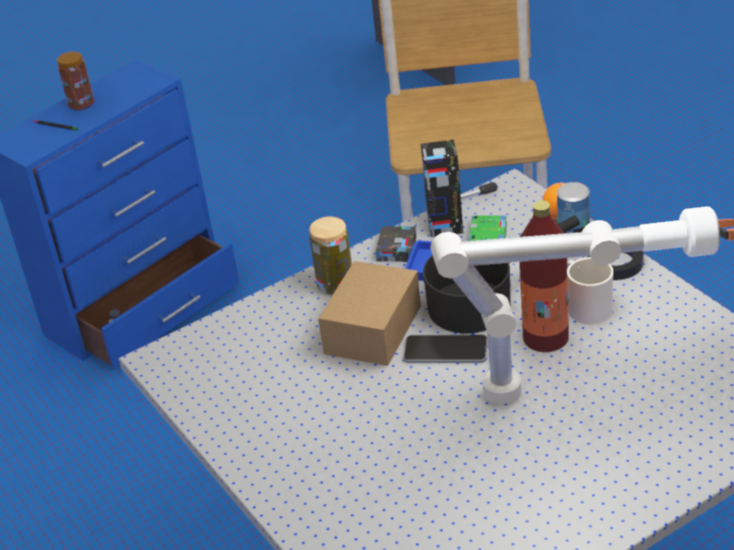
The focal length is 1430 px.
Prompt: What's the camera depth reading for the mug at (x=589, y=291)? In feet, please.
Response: roughly 8.9 feet

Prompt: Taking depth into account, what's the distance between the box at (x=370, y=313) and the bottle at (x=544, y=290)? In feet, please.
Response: roughly 1.1 feet

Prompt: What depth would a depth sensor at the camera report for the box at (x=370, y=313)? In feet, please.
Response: roughly 8.9 feet

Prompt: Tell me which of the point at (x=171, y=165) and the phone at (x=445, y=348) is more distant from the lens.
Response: the point at (x=171, y=165)

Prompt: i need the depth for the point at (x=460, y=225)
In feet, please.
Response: roughly 9.9 feet

